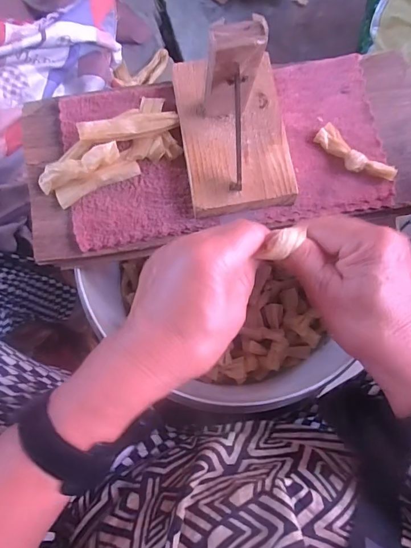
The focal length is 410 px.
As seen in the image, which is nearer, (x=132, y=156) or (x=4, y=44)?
(x=132, y=156)

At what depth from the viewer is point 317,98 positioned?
38.8 cm

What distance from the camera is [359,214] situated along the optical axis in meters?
0.369

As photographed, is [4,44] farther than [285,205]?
Yes

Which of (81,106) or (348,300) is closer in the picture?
(348,300)

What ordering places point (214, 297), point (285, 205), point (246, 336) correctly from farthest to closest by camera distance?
1. point (246, 336)
2. point (285, 205)
3. point (214, 297)

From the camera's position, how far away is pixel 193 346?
23.4 centimetres

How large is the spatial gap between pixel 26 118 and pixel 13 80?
5.95 inches

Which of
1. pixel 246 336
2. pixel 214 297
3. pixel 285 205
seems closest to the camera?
pixel 214 297

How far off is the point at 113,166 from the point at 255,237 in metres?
0.163

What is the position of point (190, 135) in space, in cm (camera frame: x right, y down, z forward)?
(-1.3, -12.1, 35.9)

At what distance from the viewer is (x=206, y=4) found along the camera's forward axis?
79.3cm

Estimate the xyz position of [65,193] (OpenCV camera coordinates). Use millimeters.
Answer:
(-124, -71, 362)

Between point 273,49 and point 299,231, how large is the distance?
0.629m

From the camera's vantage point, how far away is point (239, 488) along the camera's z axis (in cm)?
26.2

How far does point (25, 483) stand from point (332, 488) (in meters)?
0.192

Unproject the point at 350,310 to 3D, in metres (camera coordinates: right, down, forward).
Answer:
(0.087, 0.022, 0.246)

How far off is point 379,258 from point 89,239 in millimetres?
234

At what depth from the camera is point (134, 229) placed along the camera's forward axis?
14.08 inches

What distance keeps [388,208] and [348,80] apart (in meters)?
0.131

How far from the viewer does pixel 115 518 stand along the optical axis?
278 mm

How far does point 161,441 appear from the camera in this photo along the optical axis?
1.156 feet

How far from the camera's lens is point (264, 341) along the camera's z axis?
0.469m
